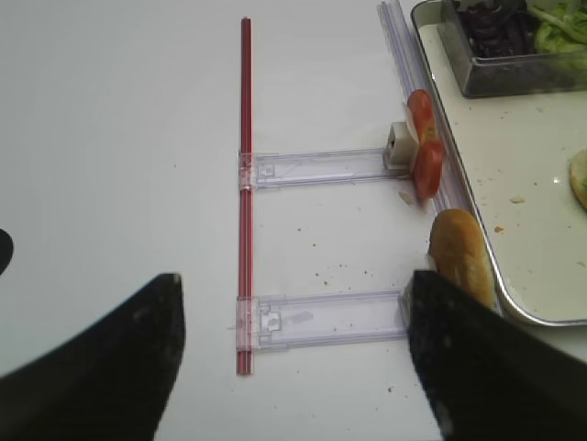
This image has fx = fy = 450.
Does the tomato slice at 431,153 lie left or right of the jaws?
right
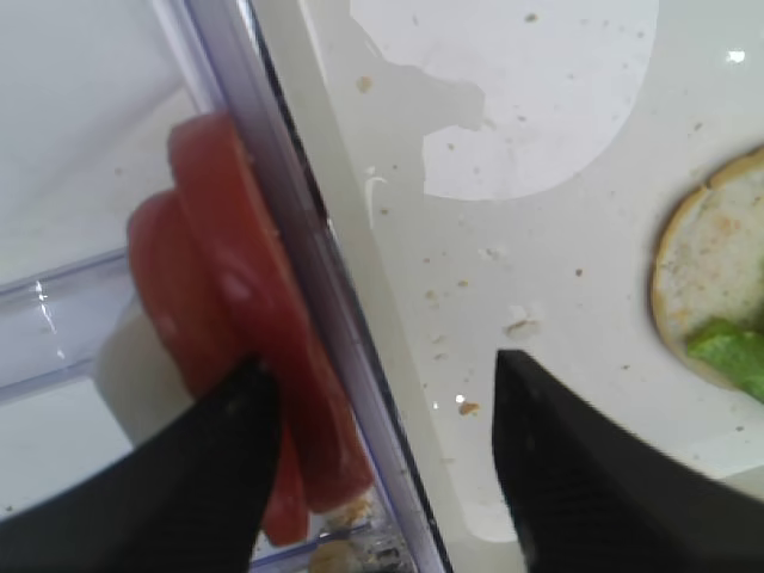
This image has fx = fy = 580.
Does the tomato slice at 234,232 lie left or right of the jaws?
left
